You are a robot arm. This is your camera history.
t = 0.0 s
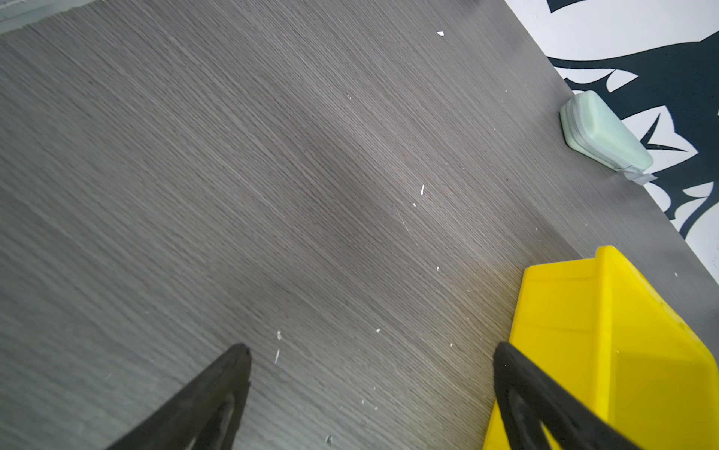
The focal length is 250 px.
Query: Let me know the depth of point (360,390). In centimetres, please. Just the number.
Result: 16.4
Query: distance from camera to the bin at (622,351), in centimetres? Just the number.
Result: 27.2
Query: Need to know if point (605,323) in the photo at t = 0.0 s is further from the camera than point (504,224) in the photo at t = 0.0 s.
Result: No.
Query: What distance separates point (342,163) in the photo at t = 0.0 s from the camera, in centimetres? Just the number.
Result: 20.1
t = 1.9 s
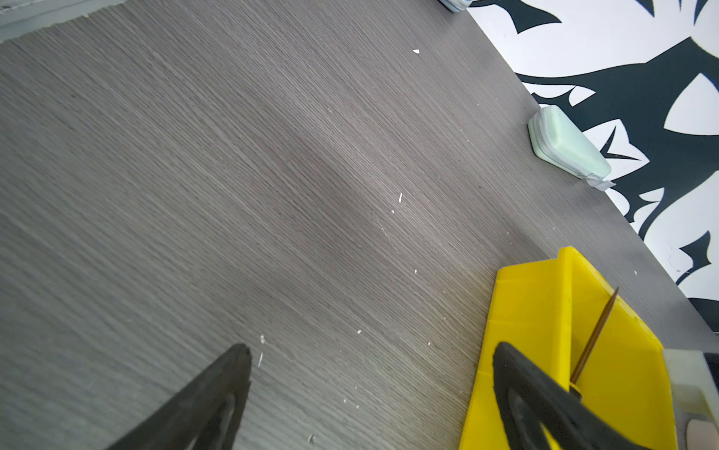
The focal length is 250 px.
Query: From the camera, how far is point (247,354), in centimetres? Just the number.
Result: 9.5
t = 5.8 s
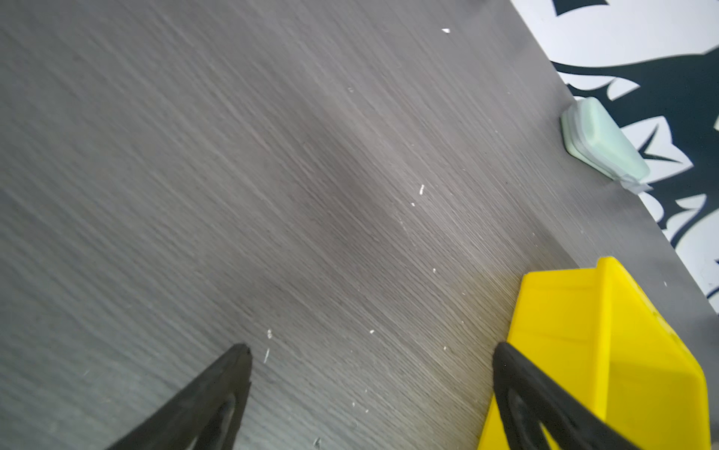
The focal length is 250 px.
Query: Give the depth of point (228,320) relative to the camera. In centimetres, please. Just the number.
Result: 13.8
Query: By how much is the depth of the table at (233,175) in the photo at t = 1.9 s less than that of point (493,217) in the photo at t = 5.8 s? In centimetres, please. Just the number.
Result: 8.4
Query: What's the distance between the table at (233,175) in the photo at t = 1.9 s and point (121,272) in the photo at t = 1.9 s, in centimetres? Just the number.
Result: 8.0
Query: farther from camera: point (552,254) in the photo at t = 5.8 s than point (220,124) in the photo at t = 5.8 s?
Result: Yes.
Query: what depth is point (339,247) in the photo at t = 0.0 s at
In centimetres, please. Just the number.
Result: 18.2
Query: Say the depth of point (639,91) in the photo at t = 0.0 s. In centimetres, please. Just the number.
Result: 44.3
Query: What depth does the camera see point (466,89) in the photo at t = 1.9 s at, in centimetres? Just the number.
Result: 36.1
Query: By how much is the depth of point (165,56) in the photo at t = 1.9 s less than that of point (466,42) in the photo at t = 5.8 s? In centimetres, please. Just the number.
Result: 13.6
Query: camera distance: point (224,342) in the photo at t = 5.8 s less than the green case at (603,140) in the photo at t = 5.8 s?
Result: Yes.
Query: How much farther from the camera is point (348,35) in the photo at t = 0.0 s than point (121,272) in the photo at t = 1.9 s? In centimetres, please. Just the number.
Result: 10.3
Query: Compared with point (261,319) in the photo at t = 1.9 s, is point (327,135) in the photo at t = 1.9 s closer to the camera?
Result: No.
